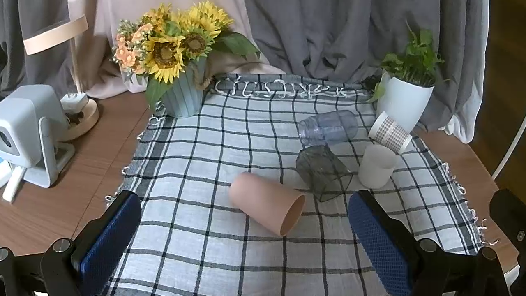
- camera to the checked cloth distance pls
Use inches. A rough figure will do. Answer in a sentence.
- I'd say 12 inches.
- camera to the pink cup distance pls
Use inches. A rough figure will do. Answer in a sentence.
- I'd say 13 inches.
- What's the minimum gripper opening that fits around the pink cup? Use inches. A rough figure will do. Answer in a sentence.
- I'd estimate 3 inches.
